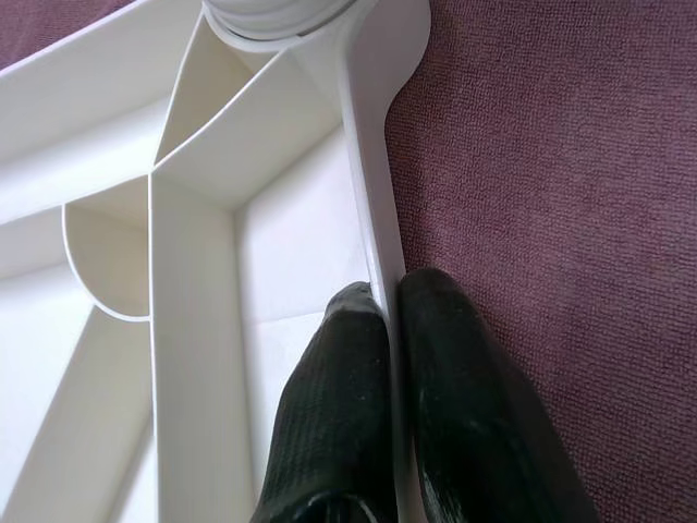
Q: The spot at (x=676, y=276) — depth in metres?
A: 0.09 m
Q: The spot at (x=130, y=435) — depth in metres?
A: 0.15 m
Q: The spot at (x=649, y=298) — depth in metres?
A: 0.09 m
Q: The spot at (x=227, y=135) — depth in metres?
A: 0.12 m
Q: The spot at (x=542, y=196) — depth in metres?
A: 0.10 m
Q: The spot at (x=131, y=464) — depth in metres?
A: 0.15 m
Q: Where along the depth axis is the spot at (x=463, y=52), counting from the camera in metres?
A: 0.12 m
